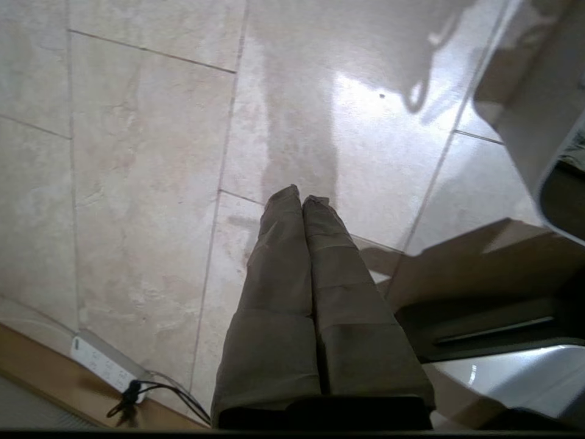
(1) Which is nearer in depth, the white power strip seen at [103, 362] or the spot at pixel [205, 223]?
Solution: The spot at pixel [205, 223].
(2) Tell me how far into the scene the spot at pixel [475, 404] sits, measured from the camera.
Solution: 0.433 metres.
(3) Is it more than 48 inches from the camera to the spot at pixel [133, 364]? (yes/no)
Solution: No.
